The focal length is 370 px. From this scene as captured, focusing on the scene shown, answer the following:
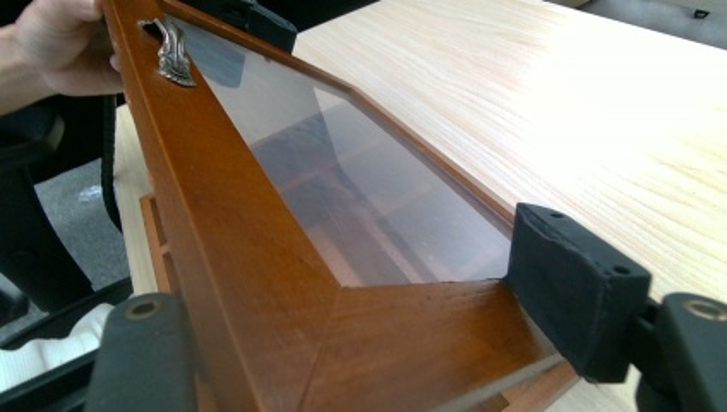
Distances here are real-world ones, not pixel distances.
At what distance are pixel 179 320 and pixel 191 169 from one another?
3.1 centimetres

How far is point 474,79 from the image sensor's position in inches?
16.42

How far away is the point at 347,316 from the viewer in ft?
0.221

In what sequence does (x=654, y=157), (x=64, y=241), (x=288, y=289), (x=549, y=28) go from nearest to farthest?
(x=288, y=289) → (x=654, y=157) → (x=549, y=28) → (x=64, y=241)

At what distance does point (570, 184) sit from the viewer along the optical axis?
297 mm

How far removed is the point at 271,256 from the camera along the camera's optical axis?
0.228 ft

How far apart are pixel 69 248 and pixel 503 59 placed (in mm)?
1580

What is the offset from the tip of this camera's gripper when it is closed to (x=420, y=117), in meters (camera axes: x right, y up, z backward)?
(0.051, 0.097, -0.273)

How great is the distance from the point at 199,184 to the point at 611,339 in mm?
91

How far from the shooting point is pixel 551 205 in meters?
0.286

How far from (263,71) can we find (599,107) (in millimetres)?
311

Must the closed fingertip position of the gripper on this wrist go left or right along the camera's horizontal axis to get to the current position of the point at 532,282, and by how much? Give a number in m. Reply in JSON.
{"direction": "right", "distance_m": 0.039}

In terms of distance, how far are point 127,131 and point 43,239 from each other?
0.526 feet

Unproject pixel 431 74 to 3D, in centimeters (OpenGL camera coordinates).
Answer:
(8.1, 15.4, -43.8)

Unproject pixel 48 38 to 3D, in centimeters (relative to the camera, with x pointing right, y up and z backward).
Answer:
(-22.9, 12.2, -27.1)

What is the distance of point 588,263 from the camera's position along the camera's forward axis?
0.258 feet

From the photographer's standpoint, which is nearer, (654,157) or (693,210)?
(693,210)

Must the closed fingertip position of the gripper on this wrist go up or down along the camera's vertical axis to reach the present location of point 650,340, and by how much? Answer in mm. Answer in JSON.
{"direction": "down", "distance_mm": 20}

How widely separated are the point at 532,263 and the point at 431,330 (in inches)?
1.68

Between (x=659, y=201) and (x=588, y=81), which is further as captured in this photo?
(x=588, y=81)

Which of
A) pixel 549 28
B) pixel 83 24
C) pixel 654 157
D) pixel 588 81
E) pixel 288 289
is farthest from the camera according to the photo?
pixel 549 28

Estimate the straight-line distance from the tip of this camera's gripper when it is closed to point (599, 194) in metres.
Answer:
0.246

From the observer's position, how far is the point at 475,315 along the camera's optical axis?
9.0 cm

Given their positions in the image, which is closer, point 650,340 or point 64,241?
point 650,340

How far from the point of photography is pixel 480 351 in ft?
0.265

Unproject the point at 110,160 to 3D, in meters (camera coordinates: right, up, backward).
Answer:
(-0.283, 0.051, -0.416)

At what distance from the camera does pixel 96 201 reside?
1509mm
